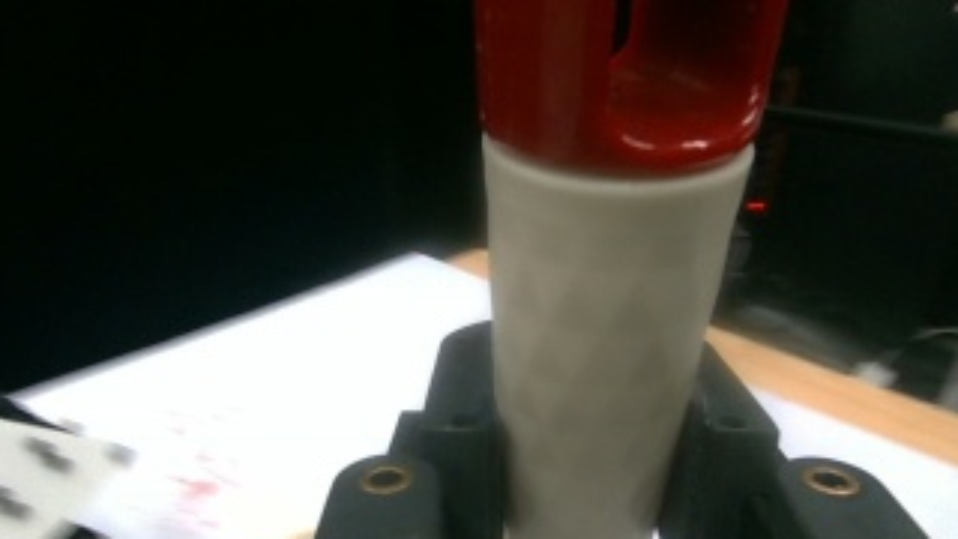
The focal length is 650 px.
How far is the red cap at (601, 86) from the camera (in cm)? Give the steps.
Physical size ≈ 2.5 cm
Edges: (480, 86), (767, 86)
Size in pixels = 767 − 480 = 287 px
Depth = focal length × physical size / size in pixels = 650 × 2.5 / 287 = 5.7 cm
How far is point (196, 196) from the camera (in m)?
1.13
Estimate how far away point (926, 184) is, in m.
1.50
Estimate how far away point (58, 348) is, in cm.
102.0
